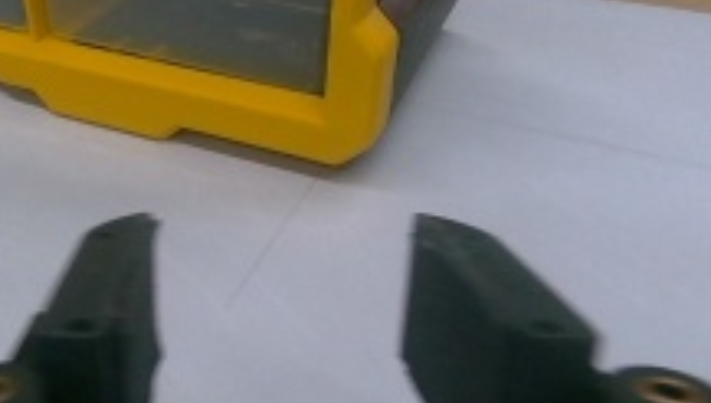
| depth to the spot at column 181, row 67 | 24.8 centimetres. |
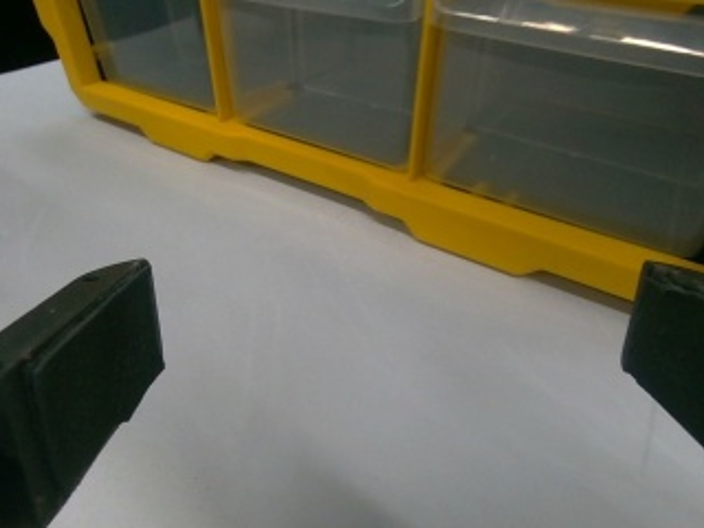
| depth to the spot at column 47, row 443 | 6.0 centimetres. |
